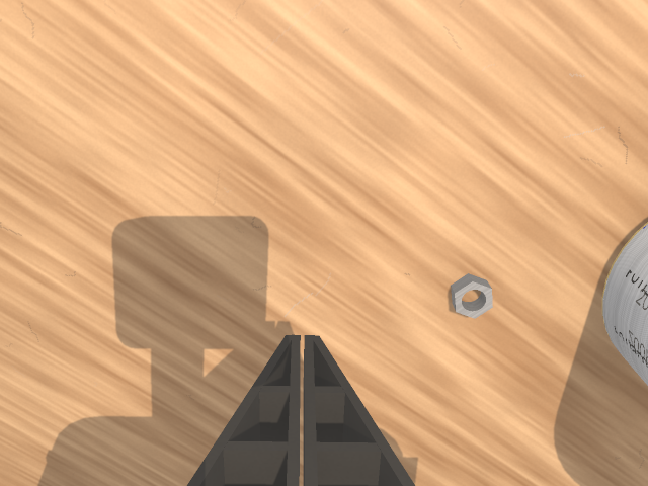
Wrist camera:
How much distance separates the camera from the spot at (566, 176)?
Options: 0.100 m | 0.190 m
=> 0.190 m
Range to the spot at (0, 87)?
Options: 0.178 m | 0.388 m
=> 0.178 m
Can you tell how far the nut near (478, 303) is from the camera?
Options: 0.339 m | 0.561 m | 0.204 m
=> 0.204 m
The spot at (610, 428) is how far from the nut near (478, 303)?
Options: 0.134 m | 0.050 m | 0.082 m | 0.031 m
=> 0.082 m
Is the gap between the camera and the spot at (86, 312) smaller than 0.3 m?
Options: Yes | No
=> Yes
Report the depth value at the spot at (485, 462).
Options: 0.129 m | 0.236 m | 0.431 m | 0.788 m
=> 0.236 m
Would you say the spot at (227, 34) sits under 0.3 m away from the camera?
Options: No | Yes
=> Yes
